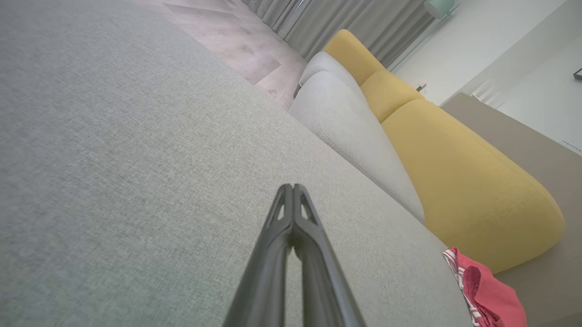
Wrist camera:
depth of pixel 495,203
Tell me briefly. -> The depth is 68.1 cm.
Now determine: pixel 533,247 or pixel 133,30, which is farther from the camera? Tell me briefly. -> Pixel 533,247 is further away.
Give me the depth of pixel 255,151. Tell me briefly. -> Maybe 25.8 cm.
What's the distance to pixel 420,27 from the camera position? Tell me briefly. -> 295.1 cm, roughly.
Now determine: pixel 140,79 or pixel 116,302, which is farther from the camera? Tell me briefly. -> The more distant is pixel 140,79.
